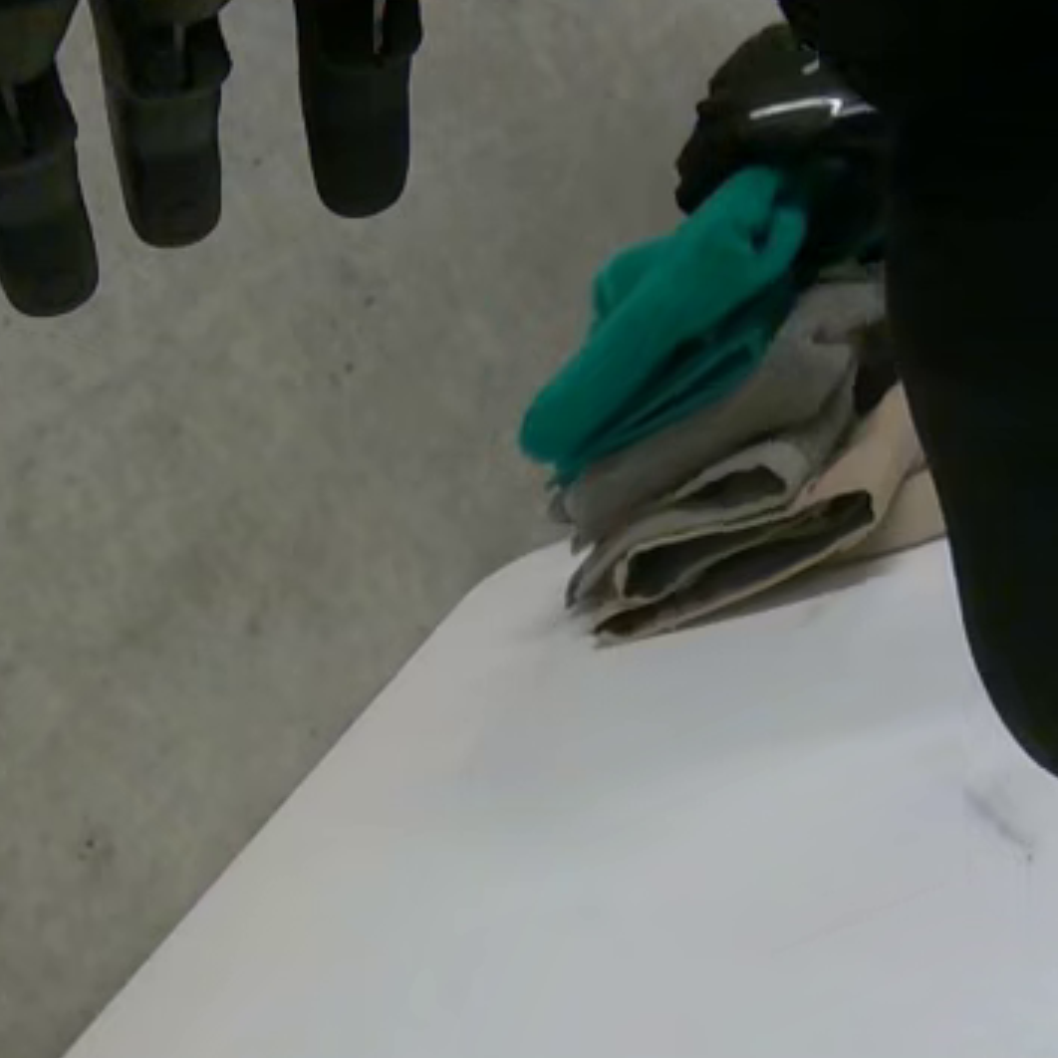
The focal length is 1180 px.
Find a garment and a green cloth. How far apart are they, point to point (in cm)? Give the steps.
Garment: at (811, 363), depth ≈ 56.3 cm
Green cloth: at (691, 303), depth ≈ 59.8 cm
Difference across the image ≈ 6.2 cm
Depth difference = 59.8 − 56.3 = 3.5 cm
Straight-line distance = √(difference across the image² + depth difference²) = √(6.2² + 3.5²) = 7.1 cm
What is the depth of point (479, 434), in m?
1.06
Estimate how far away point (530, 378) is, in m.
1.13
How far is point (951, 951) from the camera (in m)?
0.35
